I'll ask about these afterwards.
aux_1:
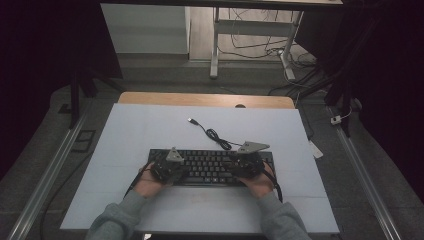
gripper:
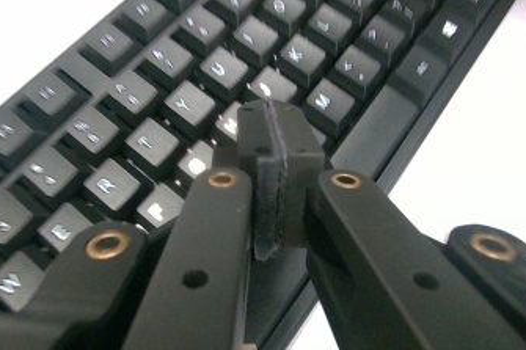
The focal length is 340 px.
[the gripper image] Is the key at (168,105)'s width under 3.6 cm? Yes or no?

yes

